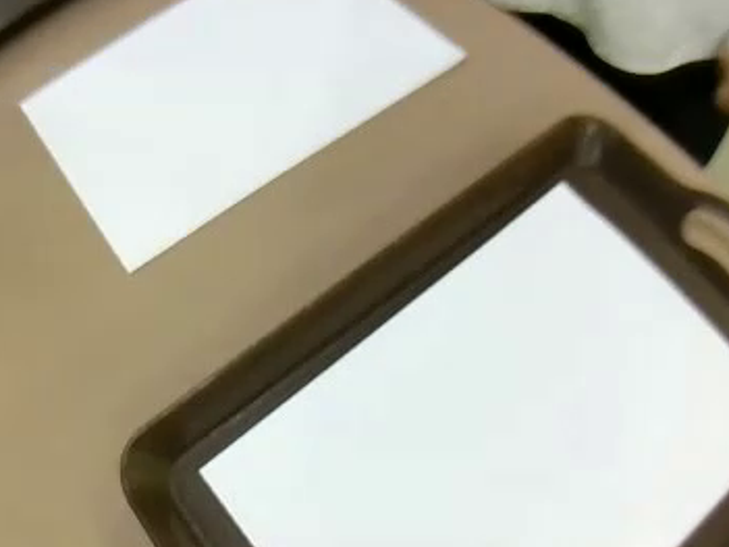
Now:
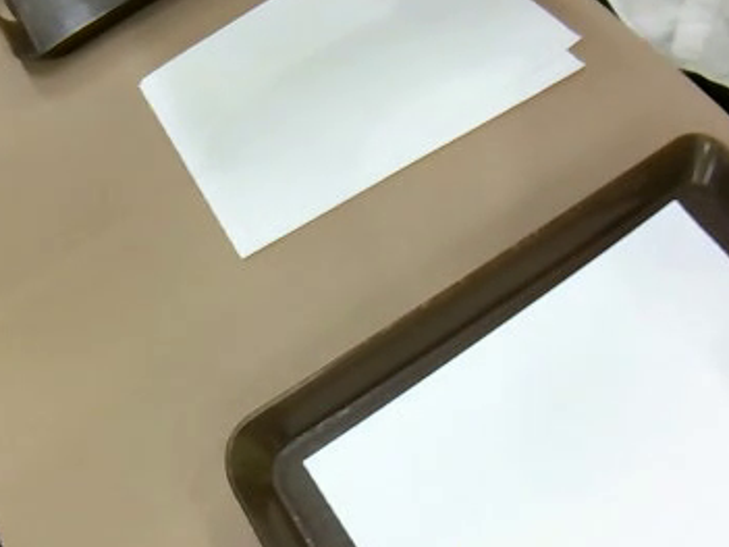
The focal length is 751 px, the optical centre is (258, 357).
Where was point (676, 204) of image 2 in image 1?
[563, 186]
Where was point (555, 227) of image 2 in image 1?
[439, 218]
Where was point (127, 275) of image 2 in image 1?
[17, 296]
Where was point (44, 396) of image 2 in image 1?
out of view
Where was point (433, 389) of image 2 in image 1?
[324, 389]
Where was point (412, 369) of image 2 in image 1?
[302, 370]
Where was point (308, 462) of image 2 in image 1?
[204, 471]
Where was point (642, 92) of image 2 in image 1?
[526, 79]
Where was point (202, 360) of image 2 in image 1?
[93, 376]
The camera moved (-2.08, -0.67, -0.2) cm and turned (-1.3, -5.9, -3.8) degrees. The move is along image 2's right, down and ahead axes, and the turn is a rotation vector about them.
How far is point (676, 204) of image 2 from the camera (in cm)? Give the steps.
Match in image 1: (563, 186)
Lens distortion: too large to triangulate
Depth ≈ 44.0 cm
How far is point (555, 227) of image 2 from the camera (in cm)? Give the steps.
Match in image 1: (439, 218)
Lens distortion: too large to triangulate
Depth ≈ 43.7 cm
